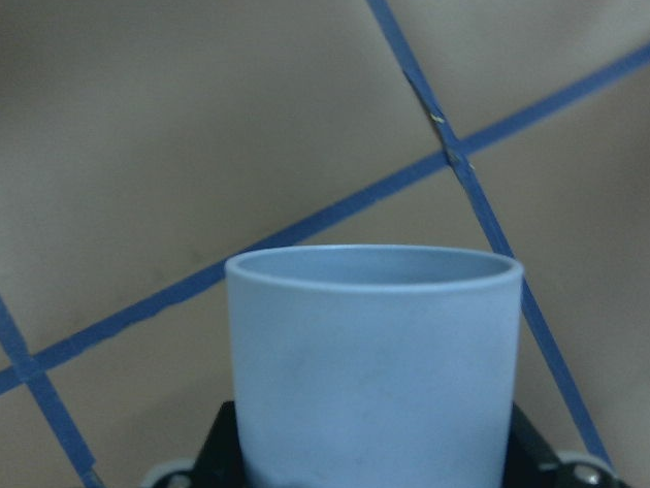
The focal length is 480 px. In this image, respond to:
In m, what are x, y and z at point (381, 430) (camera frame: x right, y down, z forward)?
(0.014, 0.045, 0.115)

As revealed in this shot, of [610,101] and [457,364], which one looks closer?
[457,364]

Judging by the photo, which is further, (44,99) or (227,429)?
(44,99)

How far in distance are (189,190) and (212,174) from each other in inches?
0.54

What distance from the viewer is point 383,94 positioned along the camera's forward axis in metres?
0.257

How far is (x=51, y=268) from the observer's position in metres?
0.229

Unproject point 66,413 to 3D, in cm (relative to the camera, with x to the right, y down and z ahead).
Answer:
(-12.4, 8.1, 22.9)

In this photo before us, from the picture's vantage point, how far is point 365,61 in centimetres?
25.6

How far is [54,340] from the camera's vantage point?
229 mm

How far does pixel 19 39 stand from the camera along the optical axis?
0.228 m

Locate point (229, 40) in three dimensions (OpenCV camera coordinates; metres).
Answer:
(-0.049, -0.104, 0.245)

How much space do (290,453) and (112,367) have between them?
0.491 ft

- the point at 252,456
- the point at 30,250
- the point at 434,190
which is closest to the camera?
the point at 252,456

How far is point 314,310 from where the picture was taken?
111mm

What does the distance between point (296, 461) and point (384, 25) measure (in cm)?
22.5

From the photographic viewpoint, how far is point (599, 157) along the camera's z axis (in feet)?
0.913

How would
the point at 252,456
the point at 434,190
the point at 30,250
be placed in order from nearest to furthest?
the point at 252,456 < the point at 30,250 < the point at 434,190

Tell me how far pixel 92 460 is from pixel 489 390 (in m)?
0.189

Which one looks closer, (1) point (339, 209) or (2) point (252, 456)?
(2) point (252, 456)

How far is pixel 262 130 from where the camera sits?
9.71 inches

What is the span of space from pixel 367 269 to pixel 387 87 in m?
0.123

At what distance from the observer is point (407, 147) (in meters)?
0.259

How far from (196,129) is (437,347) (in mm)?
174
